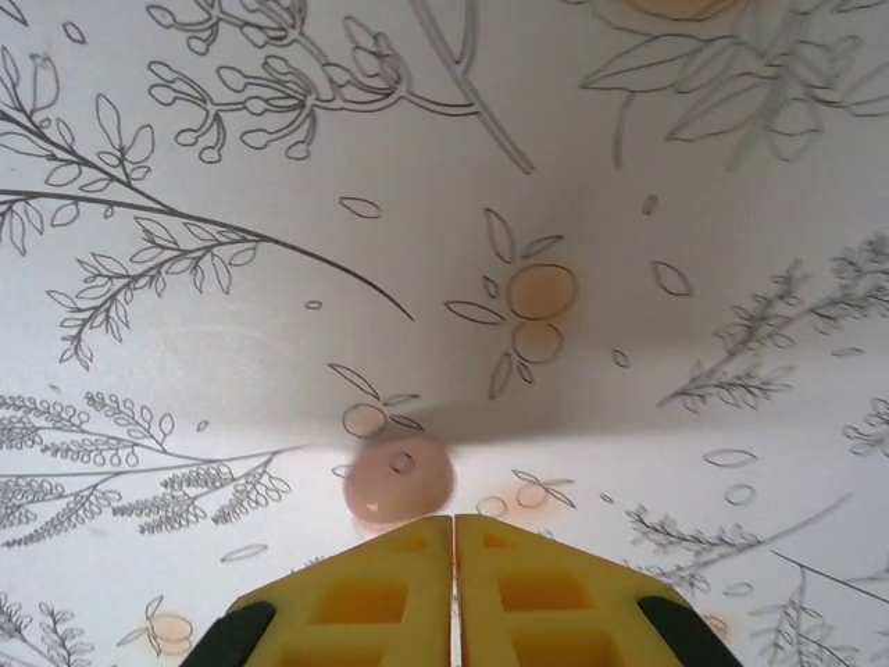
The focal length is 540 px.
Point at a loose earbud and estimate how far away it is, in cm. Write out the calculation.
Position in the image: (400, 482)
Opposite edges: (345, 494), (452, 463)
Apparent size = √((452 − 345)² + (494 − 463)²) = 111 px
Real size ≈ 2.4 cm
Distance = focal length × real size / apparent size = 540 × 2.4 / 111 = 11.7 cm
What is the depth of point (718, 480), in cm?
11.9
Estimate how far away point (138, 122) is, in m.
0.08
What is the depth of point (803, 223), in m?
0.10
